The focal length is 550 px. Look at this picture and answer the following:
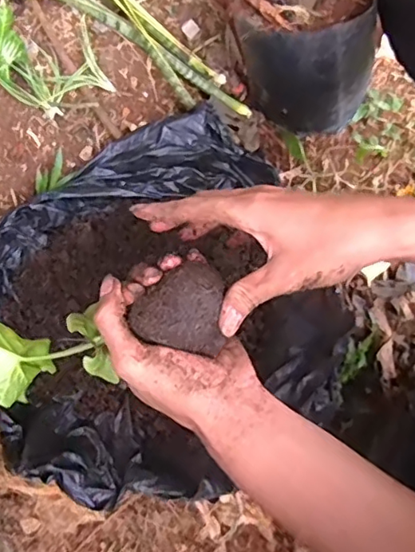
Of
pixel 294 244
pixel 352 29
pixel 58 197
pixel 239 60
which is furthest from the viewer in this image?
pixel 239 60

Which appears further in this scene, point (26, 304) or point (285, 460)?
point (26, 304)

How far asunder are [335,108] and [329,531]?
451mm

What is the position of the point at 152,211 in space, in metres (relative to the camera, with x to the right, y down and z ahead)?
(-0.039, -0.046, 0.382)

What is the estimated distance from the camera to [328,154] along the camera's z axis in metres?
0.70

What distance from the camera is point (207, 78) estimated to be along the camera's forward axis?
2.203 feet

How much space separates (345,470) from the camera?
1.198 ft

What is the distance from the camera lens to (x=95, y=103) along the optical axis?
63.9cm

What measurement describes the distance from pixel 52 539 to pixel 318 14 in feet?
2.09

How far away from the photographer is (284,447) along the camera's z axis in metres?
0.36

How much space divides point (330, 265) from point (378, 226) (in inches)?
1.43

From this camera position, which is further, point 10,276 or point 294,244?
point 10,276

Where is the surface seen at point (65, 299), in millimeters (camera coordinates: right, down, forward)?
(-158, 25, 604)

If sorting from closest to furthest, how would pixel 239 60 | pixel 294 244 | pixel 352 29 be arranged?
pixel 294 244, pixel 352 29, pixel 239 60

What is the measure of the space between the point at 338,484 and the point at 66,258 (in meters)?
0.36

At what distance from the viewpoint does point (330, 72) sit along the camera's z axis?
23.03 inches

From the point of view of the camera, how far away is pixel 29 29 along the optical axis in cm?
64.2

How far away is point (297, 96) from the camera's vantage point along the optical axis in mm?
621

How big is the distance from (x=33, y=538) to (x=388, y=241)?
0.51m

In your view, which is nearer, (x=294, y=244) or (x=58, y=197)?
(x=294, y=244)

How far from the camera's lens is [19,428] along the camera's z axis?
0.58 m

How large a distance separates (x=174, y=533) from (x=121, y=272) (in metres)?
0.29

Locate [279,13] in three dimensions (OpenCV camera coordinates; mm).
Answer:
(80, -287, 575)
